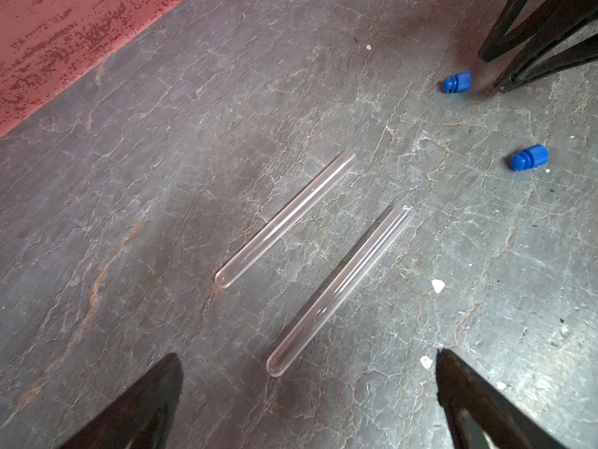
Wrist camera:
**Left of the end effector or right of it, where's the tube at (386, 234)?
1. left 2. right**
2

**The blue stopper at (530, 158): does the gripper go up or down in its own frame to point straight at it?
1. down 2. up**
2

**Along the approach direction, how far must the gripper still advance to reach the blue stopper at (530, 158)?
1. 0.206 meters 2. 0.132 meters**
2

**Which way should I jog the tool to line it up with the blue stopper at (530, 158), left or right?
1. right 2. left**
1

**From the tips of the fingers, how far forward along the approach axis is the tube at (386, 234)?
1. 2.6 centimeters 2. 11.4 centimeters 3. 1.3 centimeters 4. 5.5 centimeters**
2

